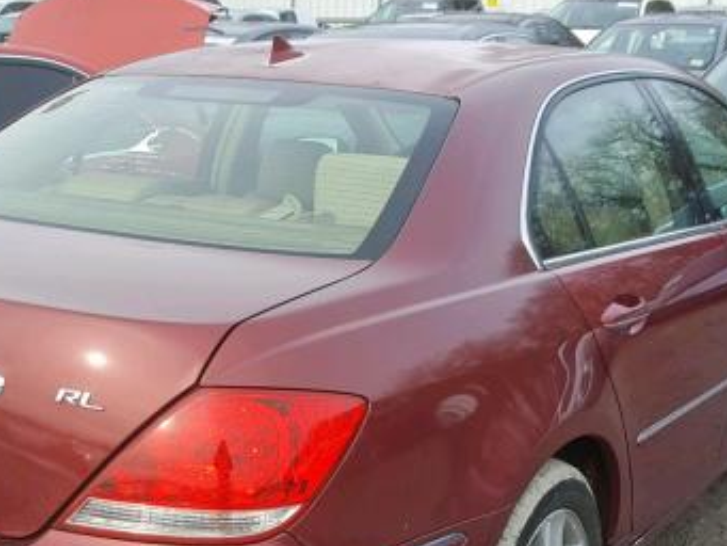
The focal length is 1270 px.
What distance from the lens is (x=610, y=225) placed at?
3241 millimetres

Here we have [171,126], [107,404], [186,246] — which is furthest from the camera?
[171,126]

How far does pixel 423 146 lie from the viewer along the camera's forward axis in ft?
9.37

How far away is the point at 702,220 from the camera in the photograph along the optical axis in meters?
3.73

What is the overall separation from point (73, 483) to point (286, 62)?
1.64m

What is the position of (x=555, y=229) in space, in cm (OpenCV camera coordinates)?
(44, -10, 296)

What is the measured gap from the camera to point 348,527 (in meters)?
2.15

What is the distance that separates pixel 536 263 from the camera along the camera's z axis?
2811mm

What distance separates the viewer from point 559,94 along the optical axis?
326cm

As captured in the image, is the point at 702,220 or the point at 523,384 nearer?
the point at 523,384

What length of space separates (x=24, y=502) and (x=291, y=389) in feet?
1.63

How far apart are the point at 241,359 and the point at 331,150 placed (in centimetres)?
97

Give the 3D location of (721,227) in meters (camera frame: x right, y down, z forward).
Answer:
(1.03, -0.13, 3.79)

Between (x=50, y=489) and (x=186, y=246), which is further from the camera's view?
(x=186, y=246)

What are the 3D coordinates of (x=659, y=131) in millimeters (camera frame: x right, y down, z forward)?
(849, -407, 3774)

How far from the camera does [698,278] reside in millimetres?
3489

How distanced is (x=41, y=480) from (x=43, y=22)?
8.47 m

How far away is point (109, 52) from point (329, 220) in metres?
7.46

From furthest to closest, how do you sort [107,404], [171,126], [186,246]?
[171,126], [186,246], [107,404]

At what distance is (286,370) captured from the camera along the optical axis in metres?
2.13

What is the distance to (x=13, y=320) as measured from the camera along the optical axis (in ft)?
7.08

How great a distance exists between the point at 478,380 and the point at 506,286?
28 centimetres

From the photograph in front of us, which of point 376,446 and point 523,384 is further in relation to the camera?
point 523,384
